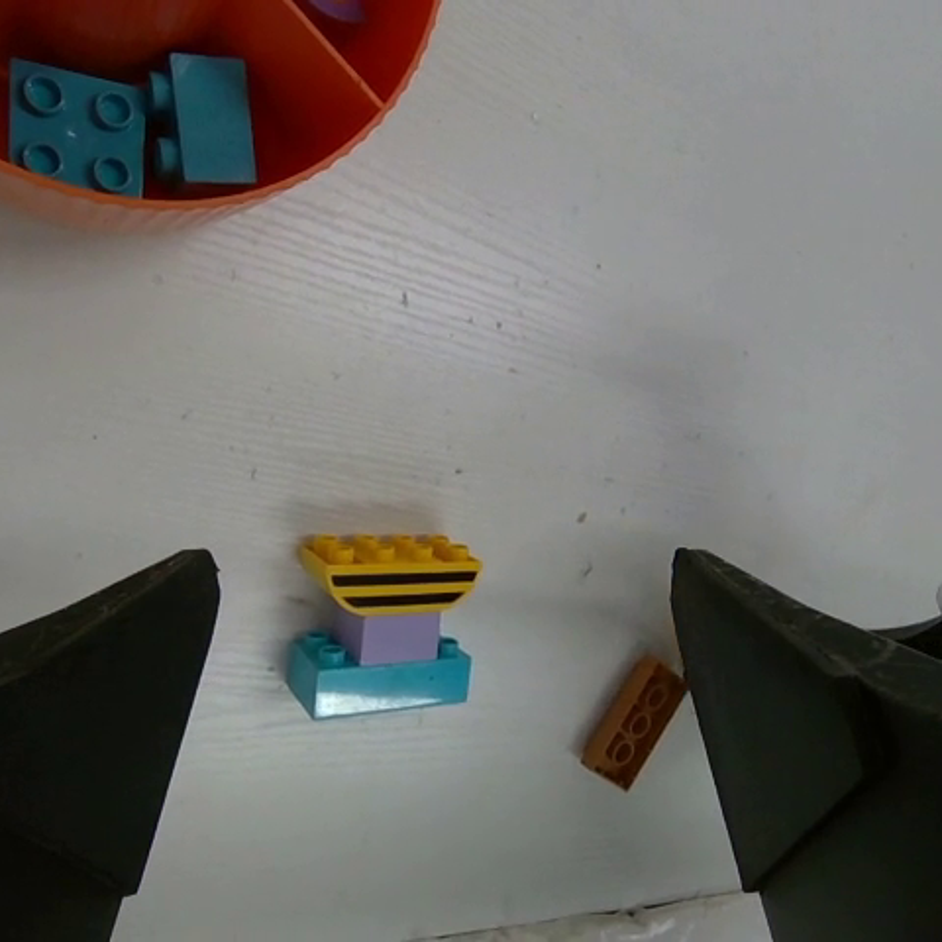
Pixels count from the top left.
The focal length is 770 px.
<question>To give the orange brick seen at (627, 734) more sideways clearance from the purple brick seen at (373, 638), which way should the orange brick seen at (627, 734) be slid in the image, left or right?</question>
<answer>right</answer>
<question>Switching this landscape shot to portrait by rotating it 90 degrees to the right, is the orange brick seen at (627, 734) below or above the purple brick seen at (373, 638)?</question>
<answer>below</answer>
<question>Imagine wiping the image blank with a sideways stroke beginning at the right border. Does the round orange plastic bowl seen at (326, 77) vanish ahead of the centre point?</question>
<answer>no</answer>
